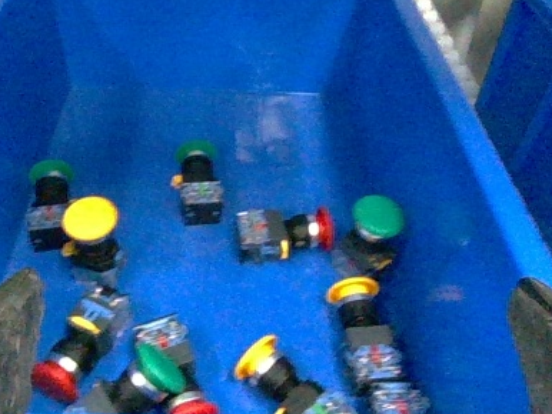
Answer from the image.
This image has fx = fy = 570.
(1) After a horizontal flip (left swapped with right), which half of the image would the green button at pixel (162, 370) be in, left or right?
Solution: Right
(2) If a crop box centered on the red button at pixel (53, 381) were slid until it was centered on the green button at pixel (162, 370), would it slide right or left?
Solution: Right
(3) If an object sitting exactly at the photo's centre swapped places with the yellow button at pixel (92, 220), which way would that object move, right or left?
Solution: Left
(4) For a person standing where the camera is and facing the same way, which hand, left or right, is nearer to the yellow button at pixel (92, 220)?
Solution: Left
